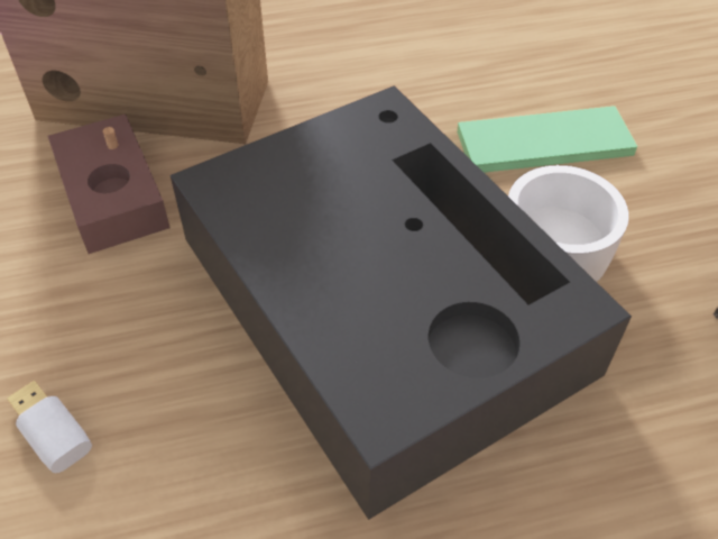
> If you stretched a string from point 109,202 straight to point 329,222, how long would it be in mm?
108
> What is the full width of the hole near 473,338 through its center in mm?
33
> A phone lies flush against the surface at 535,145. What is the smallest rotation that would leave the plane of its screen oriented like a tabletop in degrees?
0
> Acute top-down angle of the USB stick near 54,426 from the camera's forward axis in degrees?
43
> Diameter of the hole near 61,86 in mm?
19
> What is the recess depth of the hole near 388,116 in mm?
4
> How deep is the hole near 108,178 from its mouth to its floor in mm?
9
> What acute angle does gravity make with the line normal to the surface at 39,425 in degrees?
1
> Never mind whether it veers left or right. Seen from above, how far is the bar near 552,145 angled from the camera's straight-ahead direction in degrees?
80
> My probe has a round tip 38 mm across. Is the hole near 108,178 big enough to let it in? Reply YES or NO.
NO.
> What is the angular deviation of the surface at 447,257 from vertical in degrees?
90
